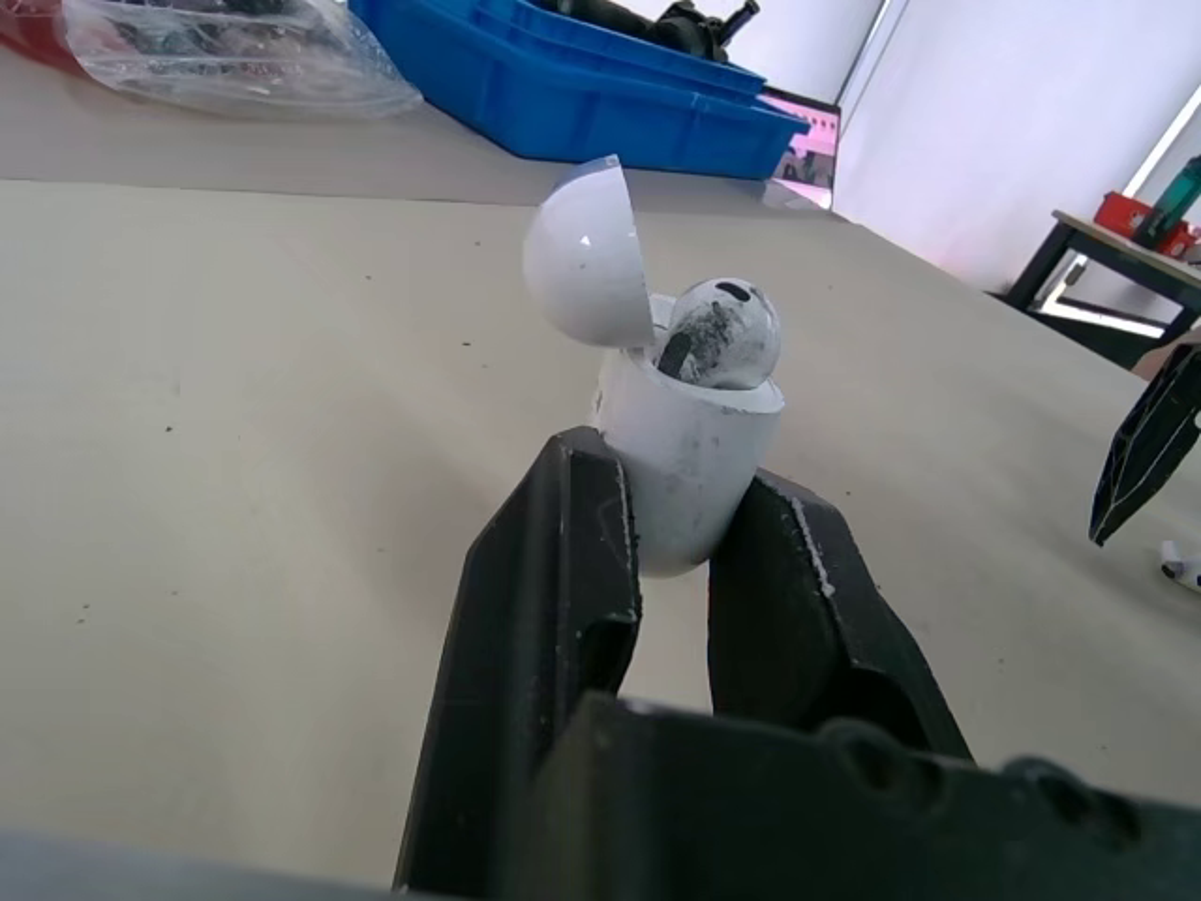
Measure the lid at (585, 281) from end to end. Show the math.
True size ~ 1.9 cm
Opposite edges: (564, 177), (599, 344)
Size in pixels = sqrt((599 - 564)**2 + (344 - 177)**2) = 171 px
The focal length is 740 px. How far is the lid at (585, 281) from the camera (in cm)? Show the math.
Depth = focal length * true size / size in pixels = 740 * 1.9 / 171 = 8.2 cm
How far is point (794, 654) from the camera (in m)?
0.07
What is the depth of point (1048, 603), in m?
0.25
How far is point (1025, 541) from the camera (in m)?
0.28
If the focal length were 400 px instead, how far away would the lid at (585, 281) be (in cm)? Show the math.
Depth = focal length * true size / size in pixels = 400 * 1.9 / 171 = 4.4 cm
